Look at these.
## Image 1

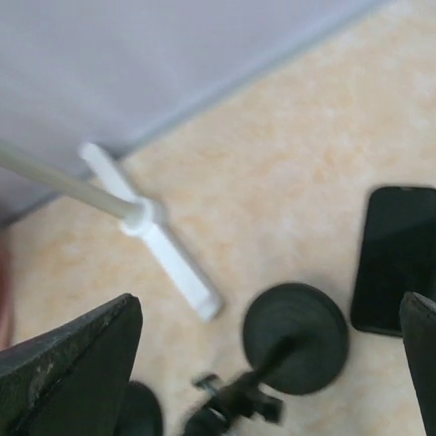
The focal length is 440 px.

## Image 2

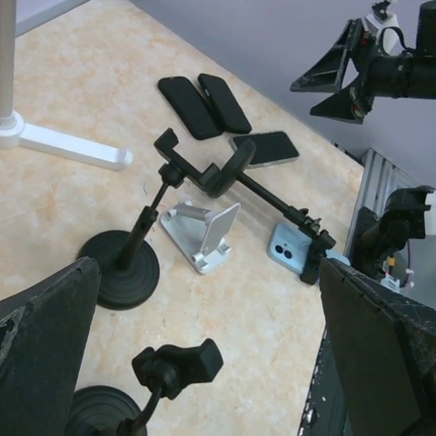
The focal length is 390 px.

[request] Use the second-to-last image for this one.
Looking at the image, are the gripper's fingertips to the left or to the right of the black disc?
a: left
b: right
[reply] a: left
